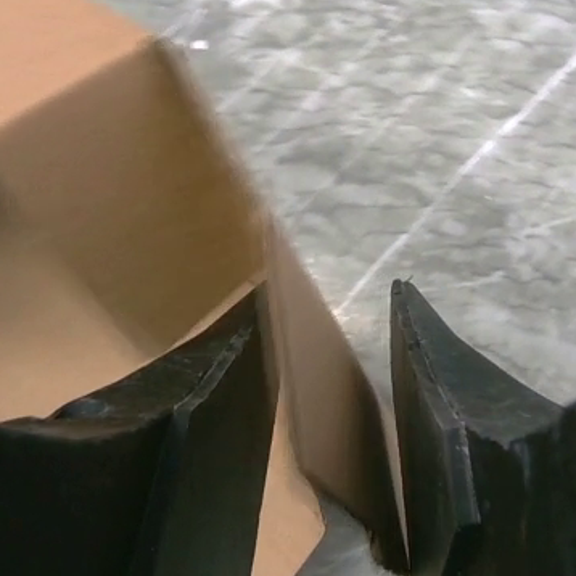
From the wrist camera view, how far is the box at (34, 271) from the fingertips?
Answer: 16.2 centimeters
